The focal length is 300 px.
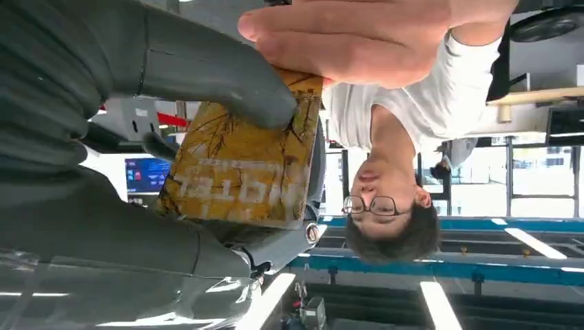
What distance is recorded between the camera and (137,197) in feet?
28.666

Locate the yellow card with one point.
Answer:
(241, 168)
